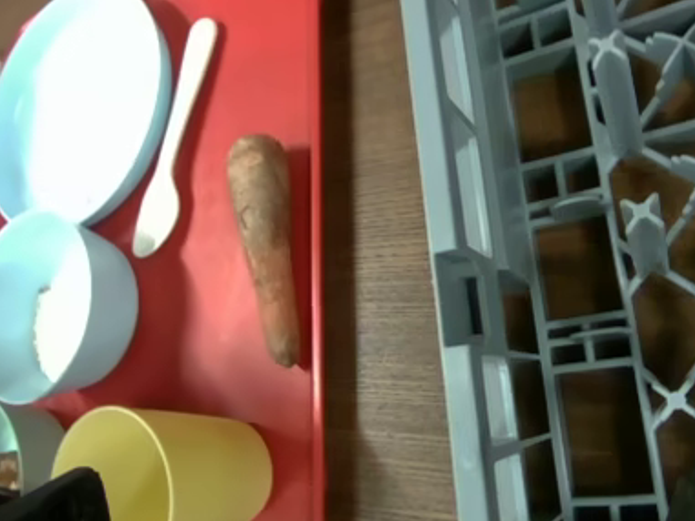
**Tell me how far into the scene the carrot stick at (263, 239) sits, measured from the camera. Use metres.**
0.314 m

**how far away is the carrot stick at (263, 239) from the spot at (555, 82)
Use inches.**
6.4 in

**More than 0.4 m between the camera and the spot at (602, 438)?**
No

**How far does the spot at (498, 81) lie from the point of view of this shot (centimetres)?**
26.1 cm

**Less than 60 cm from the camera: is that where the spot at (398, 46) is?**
Yes

